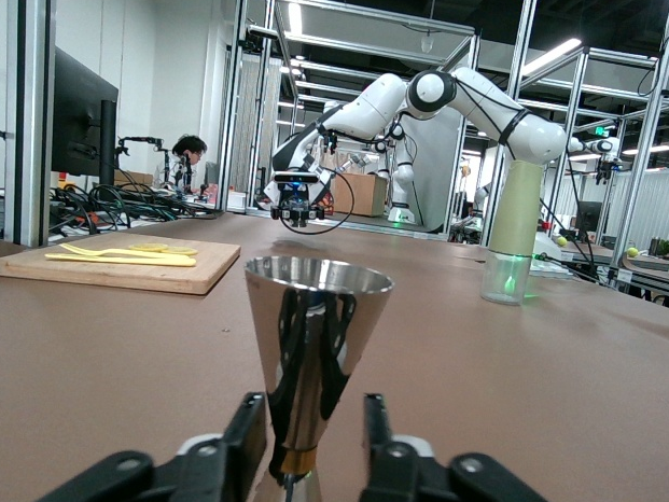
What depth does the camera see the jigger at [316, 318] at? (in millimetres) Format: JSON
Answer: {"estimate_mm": 108}
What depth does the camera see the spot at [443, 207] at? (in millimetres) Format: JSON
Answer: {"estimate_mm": 2572}
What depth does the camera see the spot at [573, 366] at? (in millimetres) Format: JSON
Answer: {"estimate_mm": 415}
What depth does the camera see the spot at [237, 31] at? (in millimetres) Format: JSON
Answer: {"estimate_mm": 1690}
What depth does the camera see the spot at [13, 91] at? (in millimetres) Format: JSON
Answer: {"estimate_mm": 569}
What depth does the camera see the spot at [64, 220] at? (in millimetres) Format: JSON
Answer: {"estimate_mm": 826}
